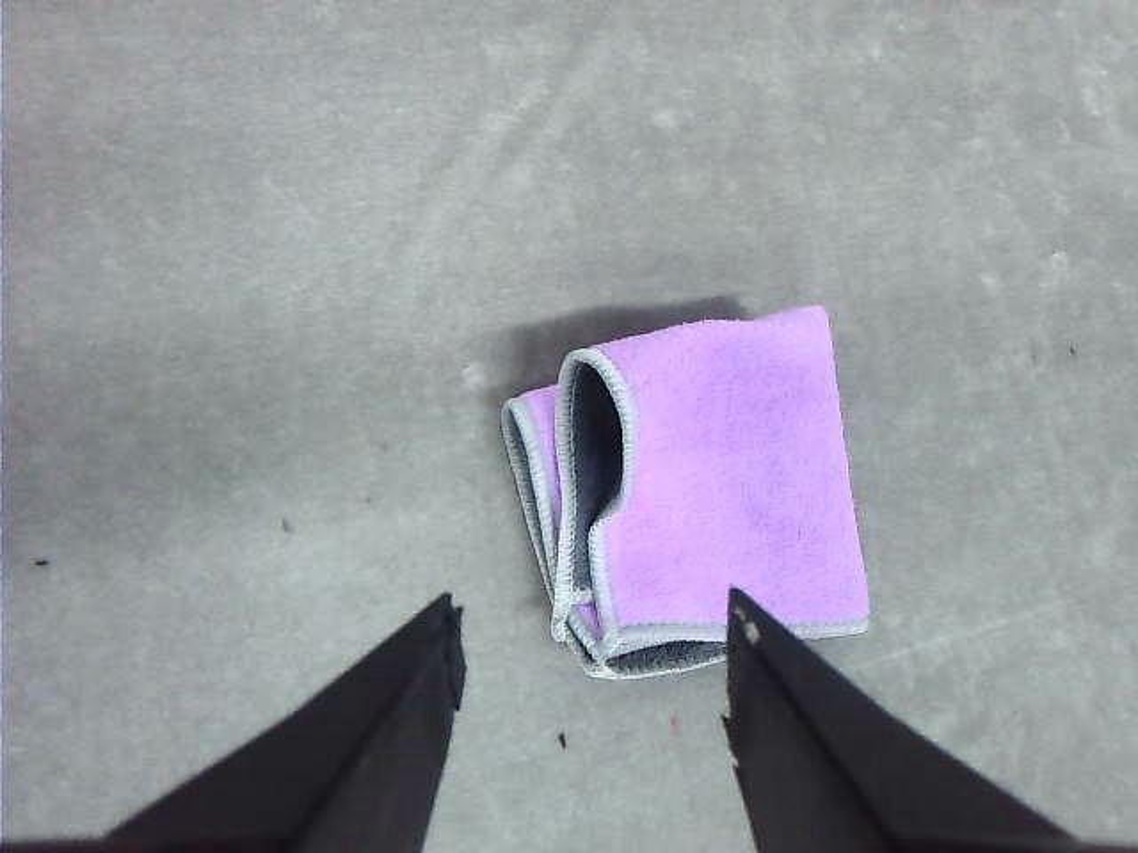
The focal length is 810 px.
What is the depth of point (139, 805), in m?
0.256
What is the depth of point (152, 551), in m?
0.271
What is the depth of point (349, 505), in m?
0.291
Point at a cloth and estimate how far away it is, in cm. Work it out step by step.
Position in the image: (681, 471)
Edge pixels: (656, 332), (723, 646)
Size in the image = √((723 - 656)² + (646 - 332)²) = 321 px
Real size ≈ 12.2 cm
Distance = focal length × real size / size in the image = 810 × 12.2 / 321 = 30.8 cm
